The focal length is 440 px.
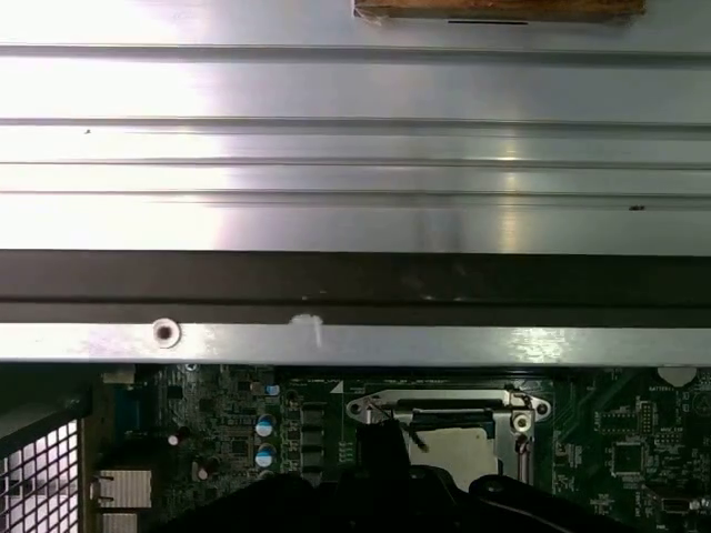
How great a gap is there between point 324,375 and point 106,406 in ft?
0.332

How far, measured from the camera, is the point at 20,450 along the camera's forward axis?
0.152 metres

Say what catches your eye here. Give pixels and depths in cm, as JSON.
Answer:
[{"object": "cpu cover", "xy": [444, 398], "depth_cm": 21.8}]

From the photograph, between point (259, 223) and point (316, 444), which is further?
point (259, 223)

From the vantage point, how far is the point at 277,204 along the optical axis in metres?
0.249

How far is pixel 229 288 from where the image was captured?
0.071 m

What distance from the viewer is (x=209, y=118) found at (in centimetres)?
24.7

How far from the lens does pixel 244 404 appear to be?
8.65 inches

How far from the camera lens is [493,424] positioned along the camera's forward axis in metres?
0.215

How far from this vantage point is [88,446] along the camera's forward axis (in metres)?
0.186

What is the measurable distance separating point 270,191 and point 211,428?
12.9 centimetres

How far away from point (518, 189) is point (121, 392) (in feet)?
0.768

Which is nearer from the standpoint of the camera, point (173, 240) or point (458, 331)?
point (458, 331)

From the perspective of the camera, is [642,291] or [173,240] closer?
[642,291]

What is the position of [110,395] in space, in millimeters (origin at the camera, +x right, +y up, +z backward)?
(-112, -58, -202)

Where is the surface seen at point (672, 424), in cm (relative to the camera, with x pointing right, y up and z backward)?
(16.4, -7.9, -22.3)

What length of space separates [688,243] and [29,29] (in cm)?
38.7

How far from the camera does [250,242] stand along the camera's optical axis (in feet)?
0.807
